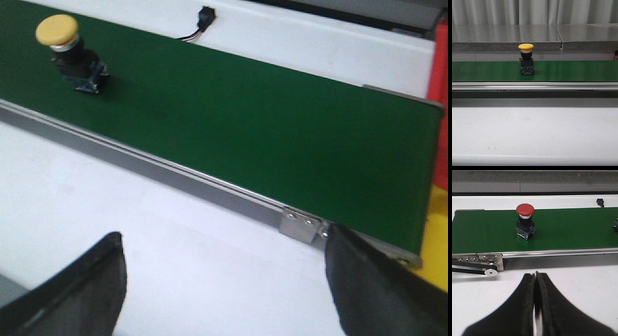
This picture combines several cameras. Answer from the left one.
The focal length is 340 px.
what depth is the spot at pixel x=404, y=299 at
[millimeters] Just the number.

71

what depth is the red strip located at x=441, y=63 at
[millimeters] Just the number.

404

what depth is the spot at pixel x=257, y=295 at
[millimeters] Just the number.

329

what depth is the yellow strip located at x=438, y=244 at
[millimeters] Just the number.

337

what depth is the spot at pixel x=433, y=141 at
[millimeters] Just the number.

316

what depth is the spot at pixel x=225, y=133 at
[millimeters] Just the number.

337

